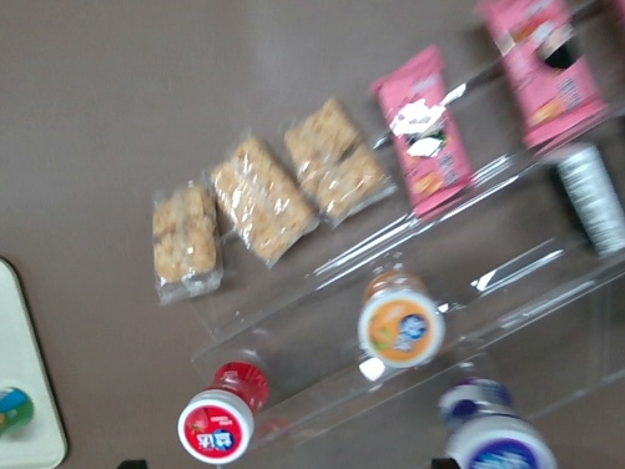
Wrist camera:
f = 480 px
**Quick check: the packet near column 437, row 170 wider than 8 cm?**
Nope.

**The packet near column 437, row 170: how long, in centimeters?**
11.6 cm.

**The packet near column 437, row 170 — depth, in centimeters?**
40.0 cm.

